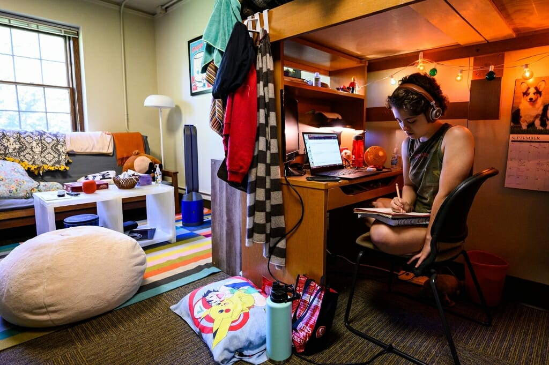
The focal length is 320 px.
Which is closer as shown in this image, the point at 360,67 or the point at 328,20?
the point at 328,20

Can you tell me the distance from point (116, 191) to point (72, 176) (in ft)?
4.29

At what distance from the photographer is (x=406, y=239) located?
1.43 meters

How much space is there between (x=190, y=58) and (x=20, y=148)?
215 centimetres

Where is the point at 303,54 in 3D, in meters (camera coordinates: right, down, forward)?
(0.19, -0.87, 2.17)

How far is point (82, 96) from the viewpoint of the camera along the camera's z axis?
421cm

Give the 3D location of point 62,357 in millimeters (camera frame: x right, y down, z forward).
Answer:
(-947, 782, 1430)

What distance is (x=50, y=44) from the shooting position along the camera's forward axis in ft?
13.1

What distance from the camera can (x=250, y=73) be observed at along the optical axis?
1645 millimetres

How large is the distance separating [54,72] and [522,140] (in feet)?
16.2

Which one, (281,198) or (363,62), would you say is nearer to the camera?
(281,198)

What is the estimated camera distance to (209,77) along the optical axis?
1789mm

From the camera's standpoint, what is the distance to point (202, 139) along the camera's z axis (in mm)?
4113

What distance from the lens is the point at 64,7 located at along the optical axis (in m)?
3.87

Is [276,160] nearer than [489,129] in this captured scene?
Yes

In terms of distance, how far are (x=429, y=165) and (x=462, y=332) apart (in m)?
0.85

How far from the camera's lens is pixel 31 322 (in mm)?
1575

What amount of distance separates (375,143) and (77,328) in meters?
2.33

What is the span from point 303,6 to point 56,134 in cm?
336

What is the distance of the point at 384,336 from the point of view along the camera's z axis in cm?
157

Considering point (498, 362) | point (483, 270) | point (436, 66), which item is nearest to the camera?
point (498, 362)

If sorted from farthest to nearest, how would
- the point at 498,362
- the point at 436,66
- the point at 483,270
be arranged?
the point at 436,66, the point at 483,270, the point at 498,362

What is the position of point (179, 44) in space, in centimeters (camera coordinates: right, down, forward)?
(-125, -182, 423)
